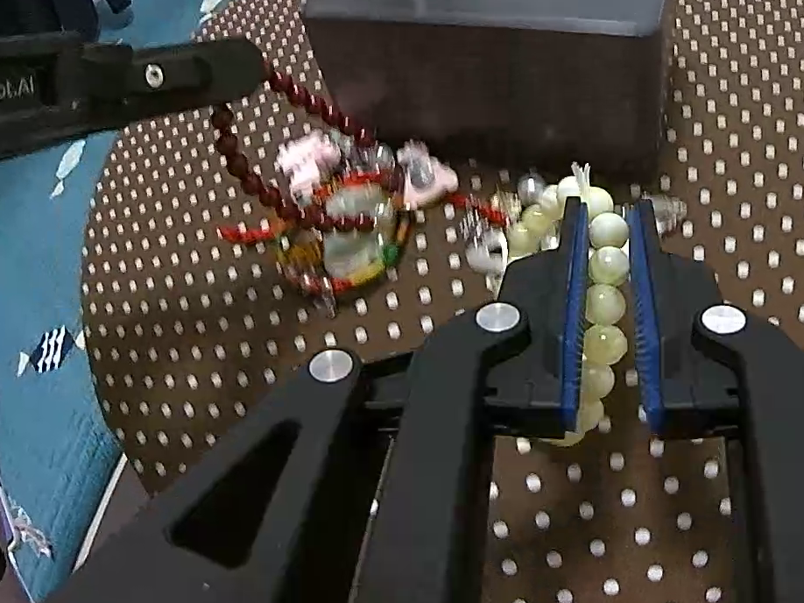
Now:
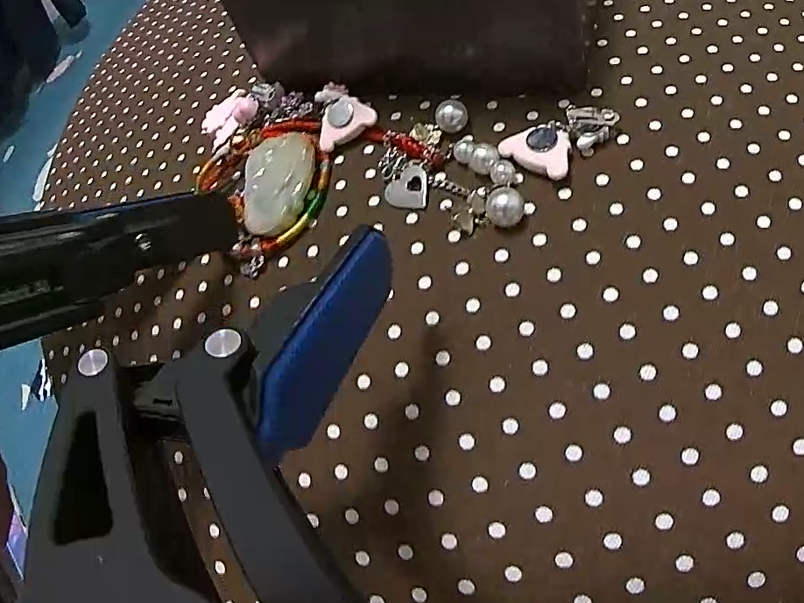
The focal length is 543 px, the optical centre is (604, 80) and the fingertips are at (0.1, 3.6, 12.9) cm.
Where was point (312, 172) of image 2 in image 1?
[392, 227]
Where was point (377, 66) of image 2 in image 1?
[459, 131]
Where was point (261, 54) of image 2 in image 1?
[343, 105]
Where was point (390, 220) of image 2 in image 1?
[469, 281]
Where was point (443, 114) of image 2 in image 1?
[526, 190]
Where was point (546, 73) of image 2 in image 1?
[624, 161]
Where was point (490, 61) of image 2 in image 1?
[574, 146]
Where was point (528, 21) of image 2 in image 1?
[616, 118]
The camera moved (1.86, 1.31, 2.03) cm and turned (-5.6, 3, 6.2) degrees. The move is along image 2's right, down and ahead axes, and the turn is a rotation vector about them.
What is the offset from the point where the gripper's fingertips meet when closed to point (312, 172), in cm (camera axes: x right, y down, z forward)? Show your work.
Same point in image 1: (392, 227)
Lens distortion: too large to triangulate
Depth ≈ 16.7 cm
Right of the camera ≈ -10.2 cm
Down from the camera ≈ 3.2 cm
From the fingertips = (right, down, depth) - fingertips = (-10.2, 3.2, 16.7) - (0.1, 3.6, 12.9) = (-10.3, -0.4, 3.8) cm
Between the fingers? no
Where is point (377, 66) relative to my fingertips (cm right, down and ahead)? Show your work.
Same point in image 1: (459, 131)
Lens distortion: too large to triangulate
Depth ≈ 19.3 cm
Right of the camera ≈ -8.6 cm
Down from the camera ≈ -0.5 cm
From the fingertips = (right, down, depth) - fingertips = (-8.6, -0.5, 19.3) - (0.1, 3.6, 12.9) = (-8.7, -4.1, 6.4) cm
Between the fingers? no
